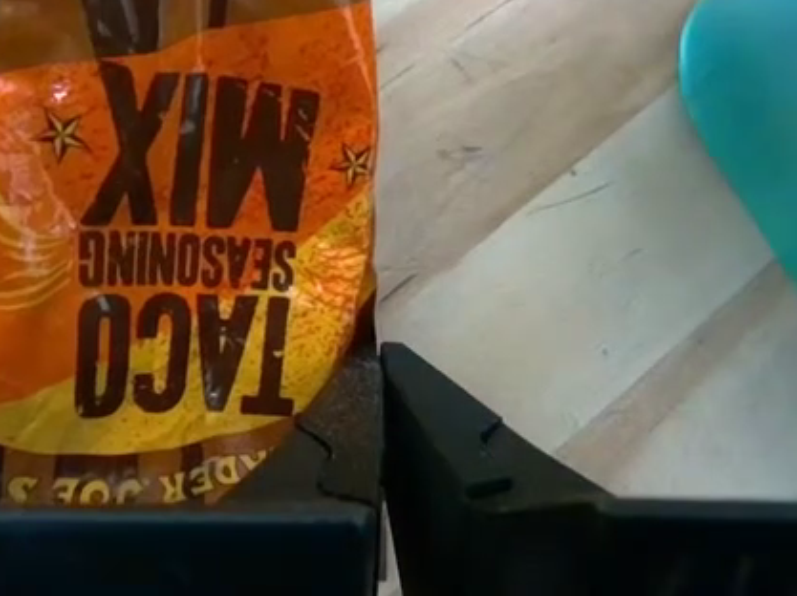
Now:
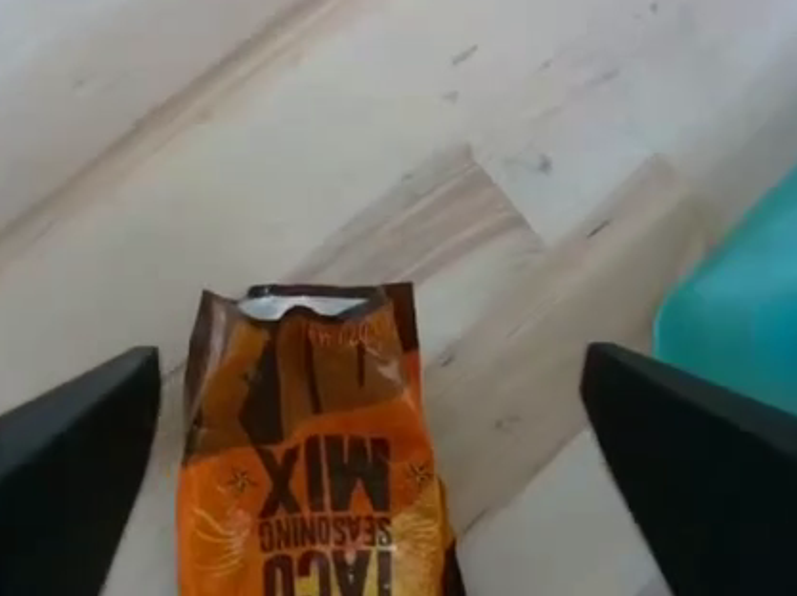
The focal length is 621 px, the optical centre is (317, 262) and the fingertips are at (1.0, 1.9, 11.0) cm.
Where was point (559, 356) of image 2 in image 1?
[541, 61]
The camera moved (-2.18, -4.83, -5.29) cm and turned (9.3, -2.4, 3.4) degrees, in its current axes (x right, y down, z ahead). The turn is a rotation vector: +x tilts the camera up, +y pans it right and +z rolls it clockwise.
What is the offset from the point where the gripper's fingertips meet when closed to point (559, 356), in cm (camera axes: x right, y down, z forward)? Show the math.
Same point in image 1: (541, 61)
Lens distortion: small
Corrected for the turn = (541, 61) rotated by (-9.3, 2.4, -3.4) degrees = (552, 152)
Shift in y = 152 - 356 = -204 px
Pixels from centre = 152 - 262 = -110 px
Depth = (focal length * move down - pixels from centre * move ahead) / shift = (621 * (-4.83) - (-110) * (-5.29)) / (-204) = (-2999.43 - 581.9) / (-204) = -3581.33 / (-204) = 17.6 cm
Right of the camera = (x - centre x) * depth / focal length = (559 - 317) * 17.6 / 621 = 6.9 cm
Down from the camera = (y - centre y) * depth / focal length = (356 - 262) * 17.6 / 621 = 2.7 cm
Offset = (right, down, depth) - fingertips = (6.9, 2.7, 17.6) - (1.0, 1.9, 11.0) = (5.9, 0.8, 6.6) cm
Would the fingertips close on that exact spot? no
